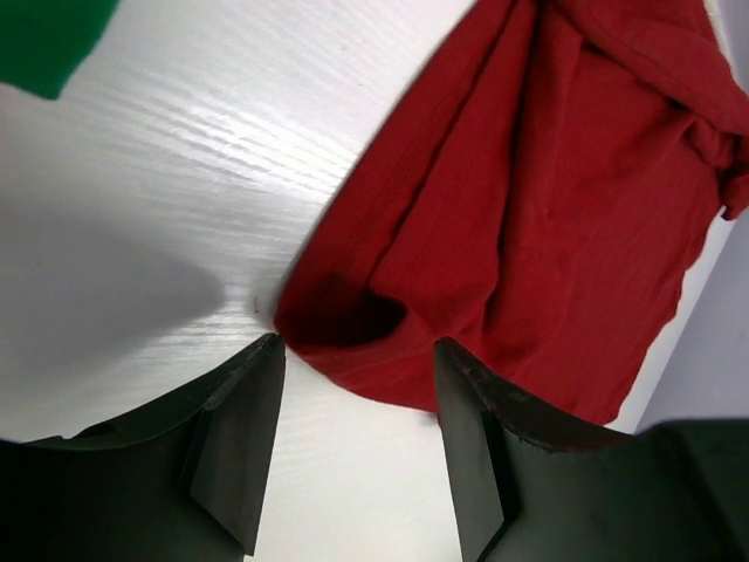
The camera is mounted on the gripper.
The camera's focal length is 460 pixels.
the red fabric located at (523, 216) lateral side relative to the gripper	right
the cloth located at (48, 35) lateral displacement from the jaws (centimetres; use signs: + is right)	-6.2
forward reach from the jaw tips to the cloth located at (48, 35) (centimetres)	1.8
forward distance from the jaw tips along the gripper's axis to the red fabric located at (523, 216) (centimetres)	9.1
